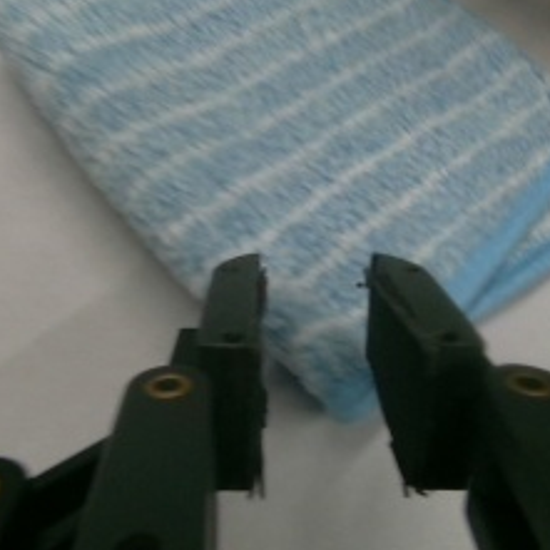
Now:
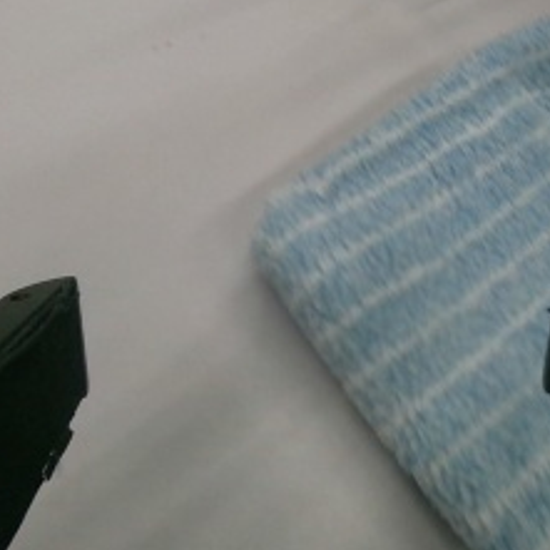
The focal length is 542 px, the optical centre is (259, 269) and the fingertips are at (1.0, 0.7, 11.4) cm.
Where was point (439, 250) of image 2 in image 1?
[167, 14]
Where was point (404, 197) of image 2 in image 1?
out of view
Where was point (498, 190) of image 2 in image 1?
out of view
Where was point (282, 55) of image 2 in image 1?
out of view
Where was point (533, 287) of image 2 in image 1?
[270, 55]
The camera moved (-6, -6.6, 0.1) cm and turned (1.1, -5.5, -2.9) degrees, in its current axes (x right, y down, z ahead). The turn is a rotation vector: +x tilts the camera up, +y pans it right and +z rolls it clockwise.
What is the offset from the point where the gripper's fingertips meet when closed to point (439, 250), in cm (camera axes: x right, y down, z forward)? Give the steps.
Same point in image 1: (167, 14)
Lens distortion: small
Corrected for the turn = (167, 14) rotated by (-1.1, 5.5, 2.9) degrees = (233, 26)
Shift in y = 26 − 250 = -224 px
Pixels from centre = 26 − 269 = -243 px
Depth = (focal length × move down − pixels from centre × move ahead) / shift = (542 × (-6.6) − (-243) × 0.1) / (-224) = (-3577.2 − (-24.3)) / (-224) = -3552.9 / (-224) = 15.9 cm
Right of the camera = (x − centre x) × depth / focal length = (439 − 259) × 15.9 / 542 = 5.3 cm
Down from the camera = (y − centre y) × depth / focal length = (250 − 269) × 15.9 / 542 = -0.6 cm
From the fingertips = (right, down, depth) − fingertips = (5.3, -0.6, 15.9) − (1.0, 0.7, 11.4) = (4.3, -1.3, 4.5) cm
Would the fingertips close on that exact spot? no
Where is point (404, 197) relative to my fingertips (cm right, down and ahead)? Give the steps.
Same point in image 1: out of view, so can't triangulate
Depth by eye ≈ 16.5 cm
Right of the camera = (x − centre x) × depth / focal length = (404 − 259) × 16.5 / 542 = 4.4 cm
Down from the camera = (y − centre y) × depth / focal length = (197 − 269) × 16.5 / 542 = -2.2 cm
From the fingertips = (right, down, depth) − fingertips = (4.4, -2.2, 16.5) − (1.0, 0.7, 11.4) = (3.4, -2.9, 5.1) cm
Would the fingertips close on that exact spot? no
